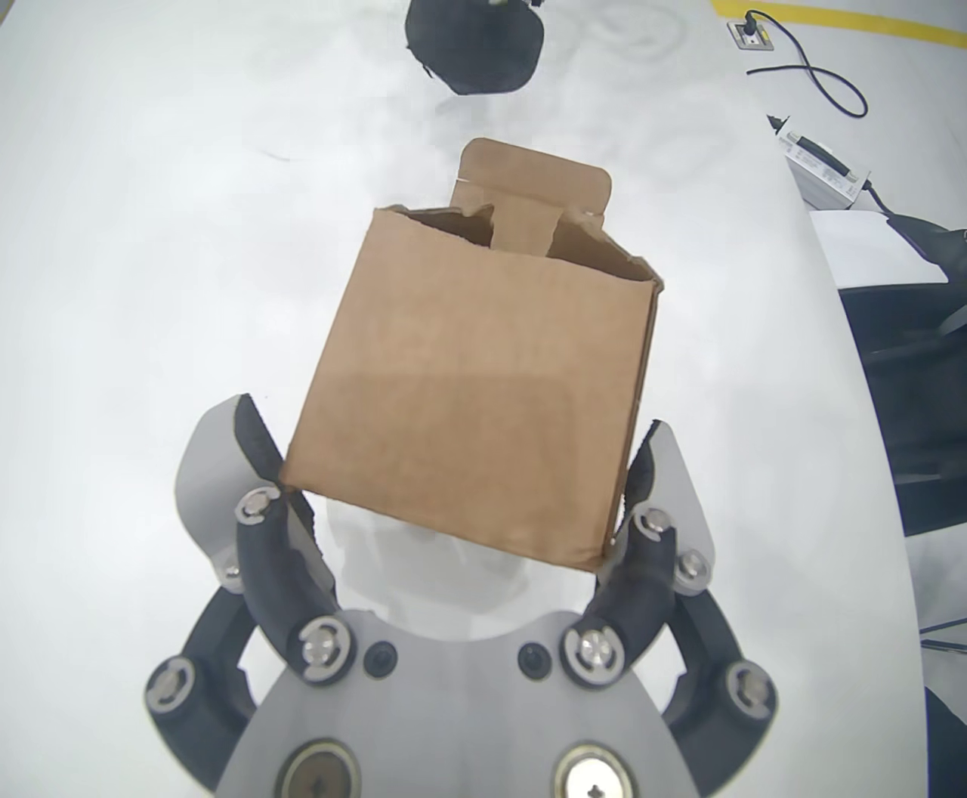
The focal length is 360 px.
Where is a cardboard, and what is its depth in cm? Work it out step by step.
Pixel: (474, 391)
Opposite edges: (343, 297), (641, 386)
Size in the image = √((641 - 343)² + (386 - 297)²) = 311 px
Physical size ≈ 8.1 cm
Distance = focal length · physical size / size in the image = 360 · 8.1 / 311 = 9.4 cm
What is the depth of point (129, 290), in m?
0.185
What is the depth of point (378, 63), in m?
0.217
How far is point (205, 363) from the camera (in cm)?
17.6
